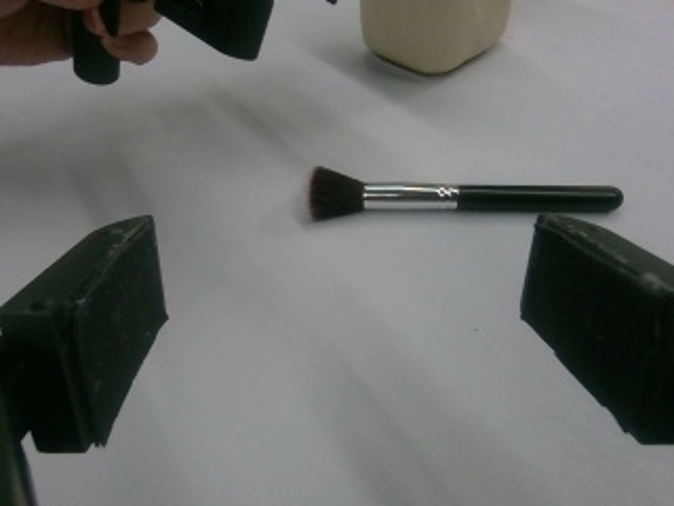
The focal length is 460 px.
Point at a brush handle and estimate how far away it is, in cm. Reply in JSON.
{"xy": [529, 199], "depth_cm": 21.5}
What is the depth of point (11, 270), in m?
0.245
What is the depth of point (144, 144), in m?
0.304
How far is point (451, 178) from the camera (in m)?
0.241
